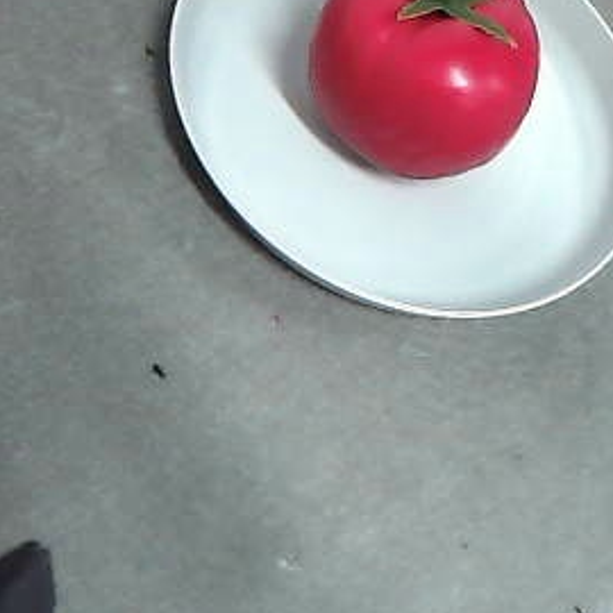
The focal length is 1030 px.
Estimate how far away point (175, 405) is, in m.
0.32
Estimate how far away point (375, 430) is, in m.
0.34
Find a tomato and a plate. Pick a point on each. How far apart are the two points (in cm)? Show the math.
Tomato: at (423, 78), depth ≈ 33.0 cm
Plate: at (498, 237), depth ≈ 38.7 cm
Gap across the image ≈ 5.5 cm
Depth gap = 38.7 - 33.0 = 5.7 cm
Distance = sqrt(gap across the image^2 + depth gap^2) = sqrt(5.5^2 + 5.7^2) = 7.9 cm
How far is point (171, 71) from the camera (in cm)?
34.9
